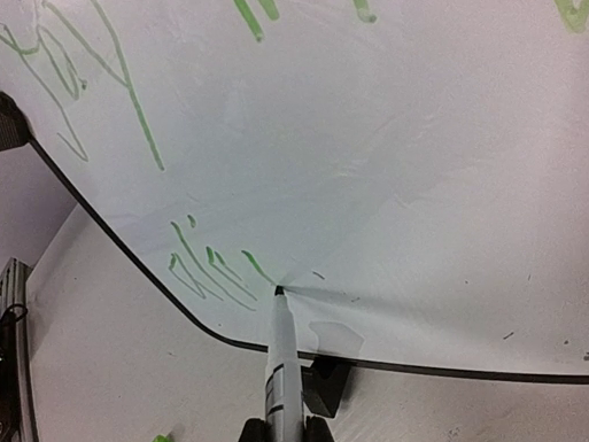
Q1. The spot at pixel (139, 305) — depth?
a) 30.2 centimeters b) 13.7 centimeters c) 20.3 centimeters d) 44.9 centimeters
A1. a) 30.2 centimeters

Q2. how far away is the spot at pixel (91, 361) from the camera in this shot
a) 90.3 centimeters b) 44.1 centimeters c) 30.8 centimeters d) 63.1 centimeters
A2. c) 30.8 centimeters

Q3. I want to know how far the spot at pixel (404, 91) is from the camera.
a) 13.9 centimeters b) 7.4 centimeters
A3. b) 7.4 centimeters

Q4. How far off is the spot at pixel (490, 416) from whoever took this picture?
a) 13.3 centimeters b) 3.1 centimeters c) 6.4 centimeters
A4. a) 13.3 centimeters

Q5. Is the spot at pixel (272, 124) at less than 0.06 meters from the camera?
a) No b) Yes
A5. a) No

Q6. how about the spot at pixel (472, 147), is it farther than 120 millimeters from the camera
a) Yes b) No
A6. b) No

